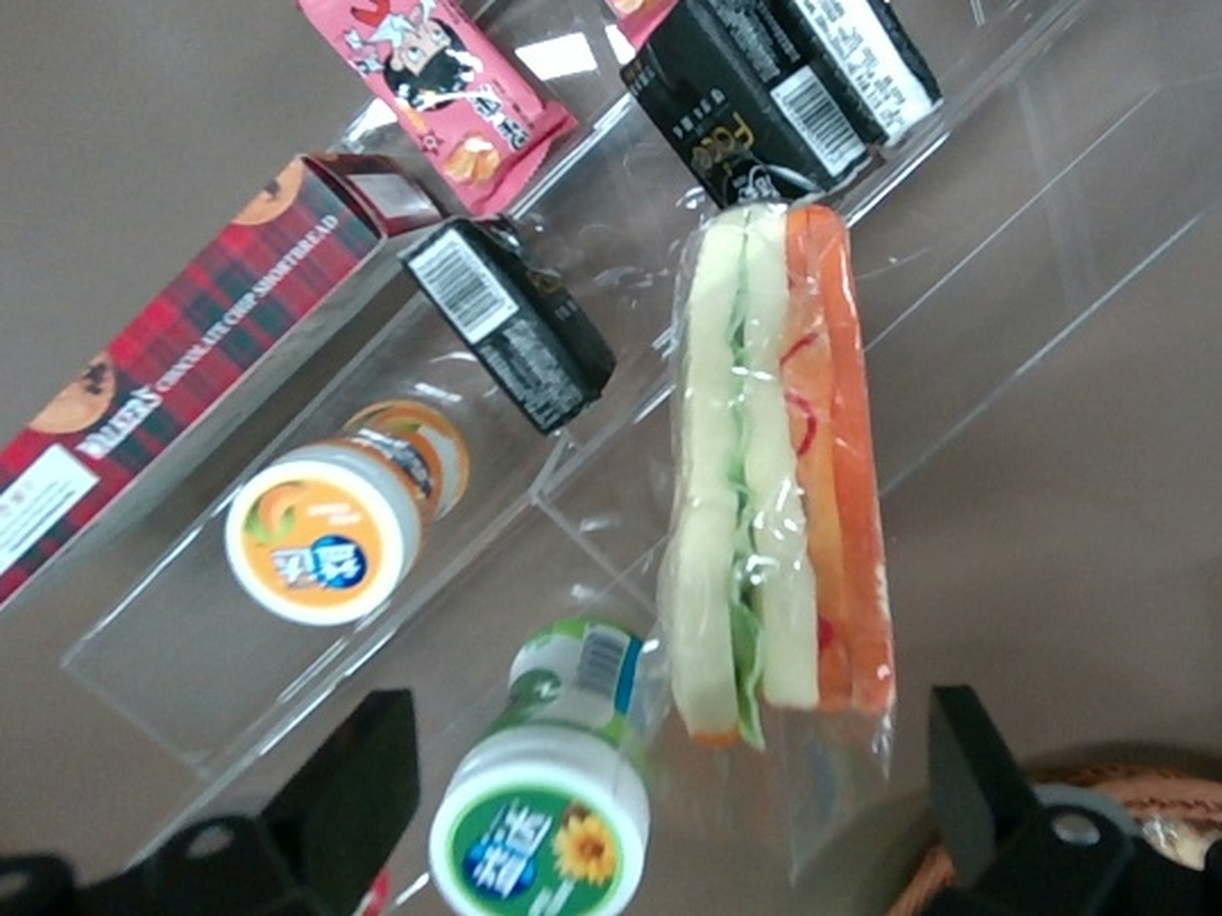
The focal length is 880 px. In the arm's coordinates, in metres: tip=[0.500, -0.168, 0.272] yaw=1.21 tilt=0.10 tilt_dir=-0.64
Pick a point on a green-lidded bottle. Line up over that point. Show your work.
Green-lidded bottle: pixel (547, 826)
Where the gripper would land: (697, 595)
Error right in the picture ≈ -0.040 m
Error up in the picture ≈ -0.066 m
Picture right, in the arm's axes = (cos(yaw), sin(yaw)) = (cos(1.21), sin(1.21)) = (0.353, 0.936)
Picture up, in the arm's axes = (-sin(yaw), cos(yaw)) = (-0.936, 0.353)
Move = error right · picture right + error up · picture up = -0.040 · (0.353, 0.936) + (-0.066) · (-0.936, 0.353) = (0.048, -0.061) m
New position = tip + move = (0.500, -0.168) + (0.048, -0.061) = (0.548, -0.229) m
Length of the move = √(0.048² + (-0.061)²) = 0.078 m
Lined up before moving (within 0.02 m)? 0.078 ≥ 0.02, so no
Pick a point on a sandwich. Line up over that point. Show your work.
Sandwich: pixel (771, 472)
Where the gripper would land: (697, 595)
Error right in the picture ≈ 0.018 m
Error up in the picture ≈ 0.022 m
Picture right, in the arm's axes = (cos(yaw), sin(yaw)) = (cos(1.21), sin(1.21)) = (0.353, 0.936)
Picture up, in the arm's axes = (-sin(yaw), cos(yaw)) = (-0.936, 0.353)
Move = error right · picture right + error up · picture up = 0.018 · (0.353, 0.936) + 0.022 · (-0.936, 0.353) = (-0.014, 0.025) m
New position = tip + move = (0.500, -0.168) + (-0.014, 0.025) = (0.486, -0.143) m
Length of the move = √((-0.014)² + 0.025²) = 0.029 m
Lined up before moving (within 0.02 m)? 0.029 ≥ 0.02, so no
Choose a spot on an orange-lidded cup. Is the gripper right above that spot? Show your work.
Orange-lidded cup: pixel (323, 531)
Where the gripper would land: (697, 595)
Error right in the picture ≈ -0.119 m
Error up in the picture ≈ -0.010 m (measured parallel to the ground, though from here the point appears above the landing spot)
Picture right, in the arm's axes = (cos(yaw), sin(yaw)) = (cos(1.21), sin(1.21)) = (0.353, 0.936)
Picture up, in the arm's axes = (-sin(yaw), cos(yaw)) = (-0.936, 0.353)
Move = error right · picture right + error up · picture up = -0.119 · (0.353, 0.936) + (-0.010) · (-0.936, 0.353) = (-0.033, -0.115) m
New position = tip + move = (0.500, -0.168) + (-0.033, -0.115) = (0.467, -0.283) m
Length of the move = √((-0.033)² + (-0.115)²) = 0.120 m
Lined up (within 0.02 m)? 0.120 ≥ 0.02, so no
